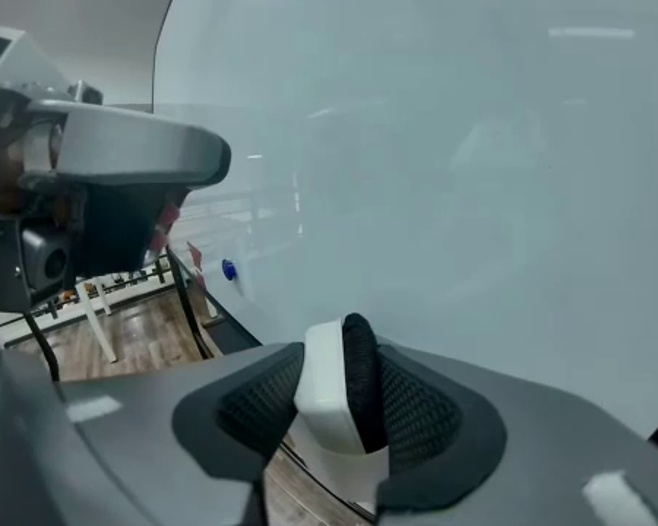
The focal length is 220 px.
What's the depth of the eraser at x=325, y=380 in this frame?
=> 0.10 m
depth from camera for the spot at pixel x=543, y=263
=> 0.06 m
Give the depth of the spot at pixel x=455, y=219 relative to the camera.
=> 0.09 m
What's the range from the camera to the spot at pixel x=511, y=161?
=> 0.06 m
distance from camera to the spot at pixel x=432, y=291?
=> 0.10 m
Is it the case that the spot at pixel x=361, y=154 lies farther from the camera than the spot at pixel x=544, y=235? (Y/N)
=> Y
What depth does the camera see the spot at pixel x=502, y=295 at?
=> 0.08 m
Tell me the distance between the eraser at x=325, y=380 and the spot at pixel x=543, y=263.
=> 0.11 m
